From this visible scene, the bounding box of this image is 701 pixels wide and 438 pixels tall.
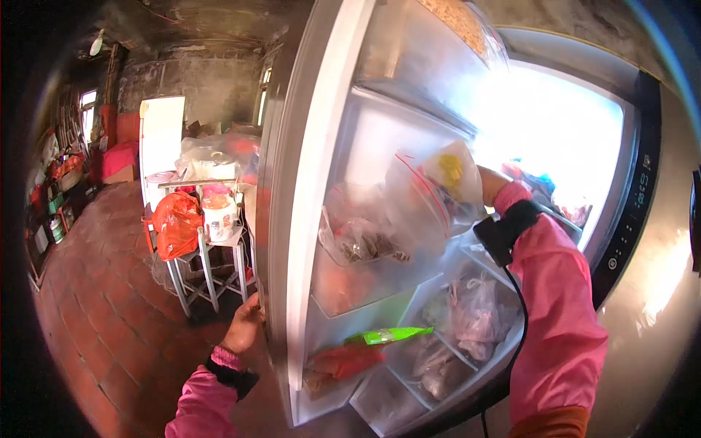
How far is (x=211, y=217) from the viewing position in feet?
3.93

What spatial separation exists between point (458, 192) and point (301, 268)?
0.23m

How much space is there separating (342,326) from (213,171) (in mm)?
1761

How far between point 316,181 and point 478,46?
0.25 meters

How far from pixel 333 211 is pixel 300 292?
112mm

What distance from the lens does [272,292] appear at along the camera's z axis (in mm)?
284

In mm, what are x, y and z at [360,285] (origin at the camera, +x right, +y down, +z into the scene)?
(-8, 77, 264)

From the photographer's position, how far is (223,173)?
60.55 inches

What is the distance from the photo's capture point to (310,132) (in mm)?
204

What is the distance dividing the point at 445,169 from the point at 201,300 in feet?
9.71

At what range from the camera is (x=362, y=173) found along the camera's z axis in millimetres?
323

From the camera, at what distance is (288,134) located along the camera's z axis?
0.20m

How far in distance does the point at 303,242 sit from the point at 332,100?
15.2 centimetres

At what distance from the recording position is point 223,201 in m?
1.23

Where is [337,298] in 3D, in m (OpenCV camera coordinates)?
(-0.035, 0.092, 0.256)

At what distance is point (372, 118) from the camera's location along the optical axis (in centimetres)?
27.3

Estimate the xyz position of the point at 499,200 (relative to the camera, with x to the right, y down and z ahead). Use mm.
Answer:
(177, -27, 261)

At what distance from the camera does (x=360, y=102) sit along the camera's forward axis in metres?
0.24
